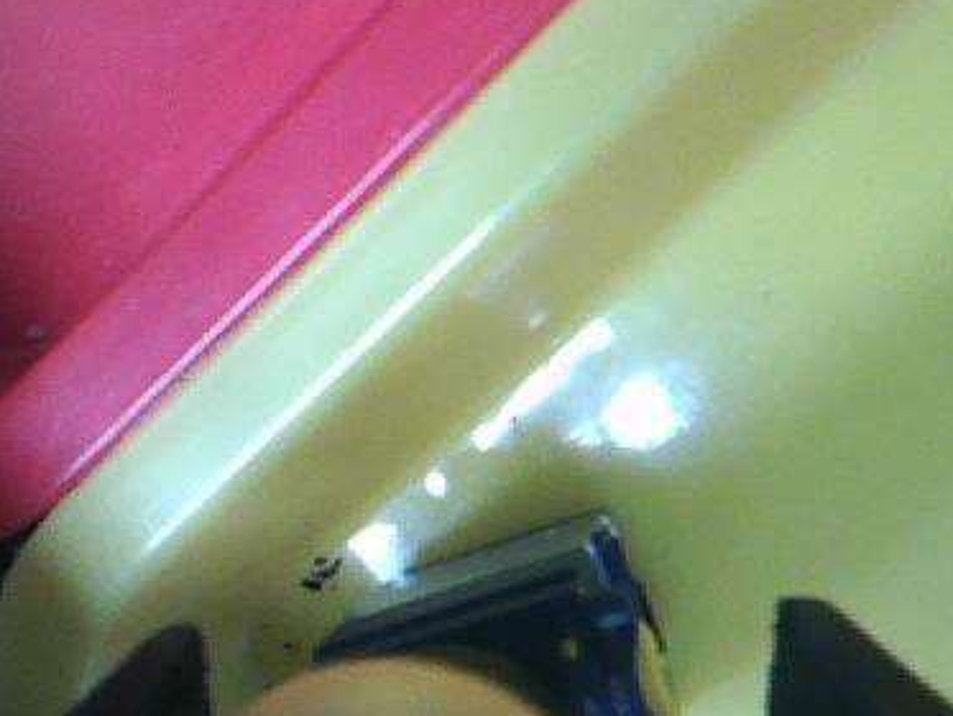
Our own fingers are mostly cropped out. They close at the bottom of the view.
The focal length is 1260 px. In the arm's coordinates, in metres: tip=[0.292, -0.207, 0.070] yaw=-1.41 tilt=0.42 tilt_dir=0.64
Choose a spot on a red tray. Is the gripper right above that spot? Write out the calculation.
Red tray: at (14, 126)
Spot straight below the gripper: (512, 712)
Error right in the image ≈ -0.082 m
Error up in the image ≈ 0.070 m
Image right, in the arm's axes = (cos(yaw), sin(yaw)) = (cos(-1.41), sin(-1.41)) = (0.160, -0.987)
Image up, in the arm's axes = (-sin(yaw), cos(yaw)) = (0.987, 0.160)
Move = error right × image right + error up × image up = -0.082 × (0.160, -0.987) + 0.070 × (0.987, 0.160) = (0.056, 0.092) m
Goal = tip + move = (0.292, -0.207) + (0.056, 0.092) = (0.348, -0.115) m
Length of the move = √(0.056² + 0.092²) = 0.108 m
Lined up (within 0.02 m)? 0.108 ≥ 0.02, so no
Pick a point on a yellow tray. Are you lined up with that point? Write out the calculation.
Yellow tray: at (859, 256)
Spot straight below the gripper: (512, 712)
Error right in the image ≈ 0.036 m
Error up in the image ≈ 0.046 m
Image right, in the arm's axes = (cos(yaw), sin(yaw)) = (cos(-1.41), sin(-1.41)) = (0.160, -0.987)
Image up, in the arm's axes = (-sin(yaw), cos(yaw)) = (0.987, 0.160)
Move = error right × image right + error up × image up = 0.036 × (0.160, -0.987) + 0.046 × (0.987, 0.160) = (0.051, -0.028) m
Goal = tip + move = (0.292, -0.207) + (0.051, -0.028) = (0.343, -0.235) m
Length of the move = √(0.051² + (-0.028)²) = 0.058 m
Lined up (within 0.02 m)? 0.058 ≥ 0.02, so no
